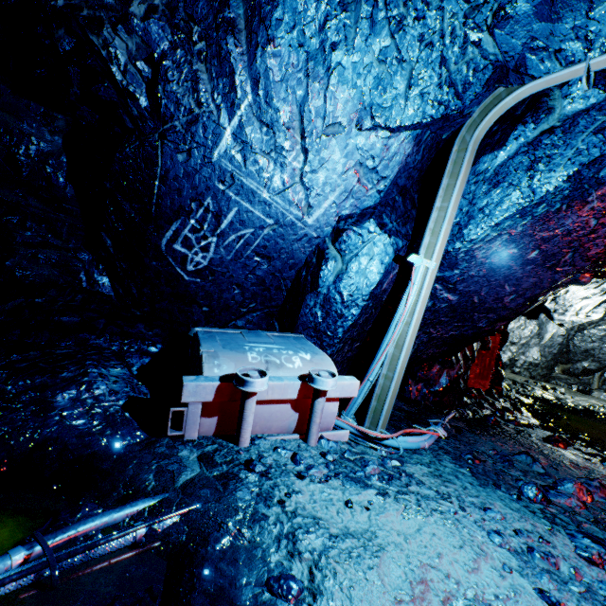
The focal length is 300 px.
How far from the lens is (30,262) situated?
3521 mm

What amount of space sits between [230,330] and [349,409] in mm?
1676

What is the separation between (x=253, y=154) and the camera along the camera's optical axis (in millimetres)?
2986

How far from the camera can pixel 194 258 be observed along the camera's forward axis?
139 inches

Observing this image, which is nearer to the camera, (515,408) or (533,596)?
(533,596)

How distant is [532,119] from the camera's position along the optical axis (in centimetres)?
278

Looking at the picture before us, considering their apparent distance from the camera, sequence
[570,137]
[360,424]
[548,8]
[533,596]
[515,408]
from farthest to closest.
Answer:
[515,408]
[360,424]
[570,137]
[548,8]
[533,596]

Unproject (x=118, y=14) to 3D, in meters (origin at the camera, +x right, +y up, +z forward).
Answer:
(-1.38, 2.17, 2.28)

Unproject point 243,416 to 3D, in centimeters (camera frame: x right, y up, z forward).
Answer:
(-47, -91, 242)

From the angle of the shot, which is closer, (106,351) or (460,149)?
(106,351)

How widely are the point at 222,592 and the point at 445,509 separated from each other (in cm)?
168

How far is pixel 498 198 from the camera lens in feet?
9.88

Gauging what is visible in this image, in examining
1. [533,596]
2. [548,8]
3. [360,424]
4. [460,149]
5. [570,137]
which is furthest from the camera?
[360,424]

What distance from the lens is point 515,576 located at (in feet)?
5.74

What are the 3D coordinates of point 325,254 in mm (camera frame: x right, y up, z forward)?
(269, 590, 3666)

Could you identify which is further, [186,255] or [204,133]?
[186,255]

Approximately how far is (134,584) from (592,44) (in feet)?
14.8

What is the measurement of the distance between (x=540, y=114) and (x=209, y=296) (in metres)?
3.90

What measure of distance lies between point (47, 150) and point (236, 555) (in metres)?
4.23

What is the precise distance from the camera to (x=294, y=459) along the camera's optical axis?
7.91 ft

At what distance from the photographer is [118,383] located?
264 centimetres

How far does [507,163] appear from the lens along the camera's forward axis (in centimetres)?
294

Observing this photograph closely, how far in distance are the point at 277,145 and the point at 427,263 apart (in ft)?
6.31
